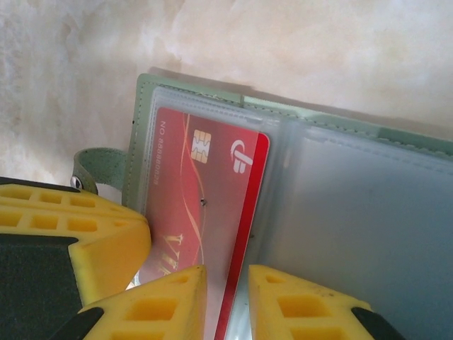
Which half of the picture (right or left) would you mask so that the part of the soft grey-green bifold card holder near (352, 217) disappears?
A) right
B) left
A
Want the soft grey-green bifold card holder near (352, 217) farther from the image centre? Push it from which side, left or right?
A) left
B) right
A
